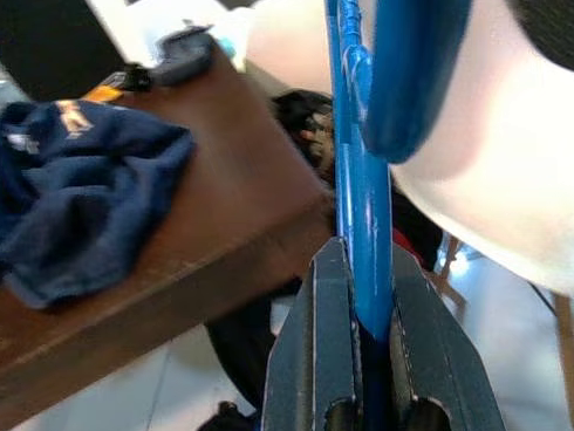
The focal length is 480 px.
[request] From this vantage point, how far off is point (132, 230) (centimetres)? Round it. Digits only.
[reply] 44
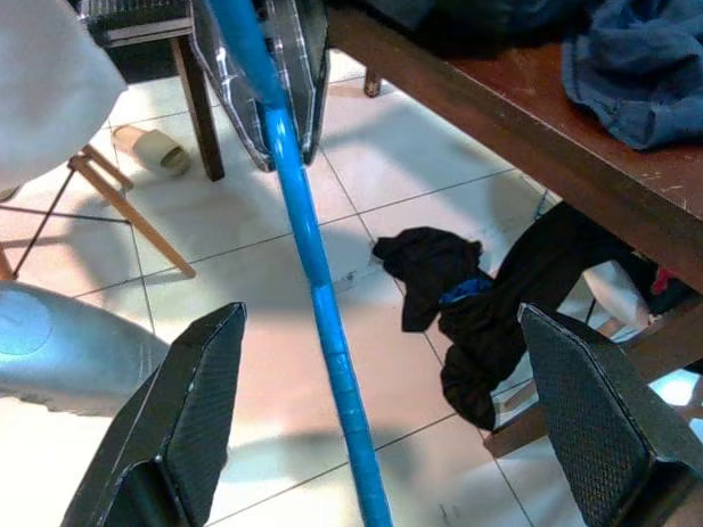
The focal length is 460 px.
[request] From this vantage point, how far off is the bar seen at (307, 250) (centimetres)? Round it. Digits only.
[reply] 11
